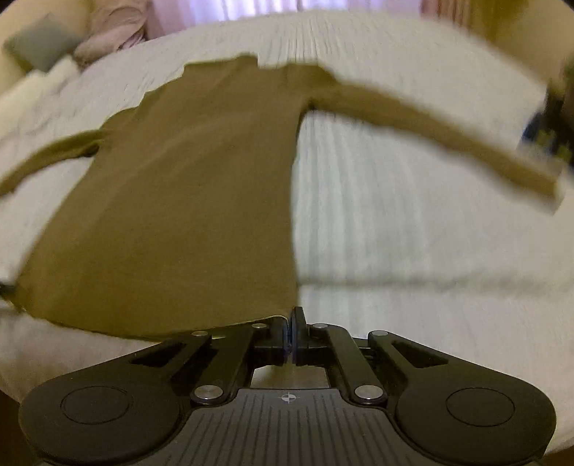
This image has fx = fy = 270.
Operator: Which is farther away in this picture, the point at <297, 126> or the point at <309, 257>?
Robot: The point at <297, 126>, I'd say.
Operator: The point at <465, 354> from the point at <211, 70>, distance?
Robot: About 62.9cm, straight-line.
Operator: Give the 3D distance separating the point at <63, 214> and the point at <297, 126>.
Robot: 34.4cm
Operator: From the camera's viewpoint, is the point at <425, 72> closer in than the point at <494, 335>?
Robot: no
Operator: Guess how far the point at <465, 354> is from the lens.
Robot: Approximately 14.1cm.
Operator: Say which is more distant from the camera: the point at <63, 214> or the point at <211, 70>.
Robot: Farther: the point at <211, 70>
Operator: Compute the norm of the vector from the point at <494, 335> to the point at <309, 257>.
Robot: About 15.6cm, straight-line.
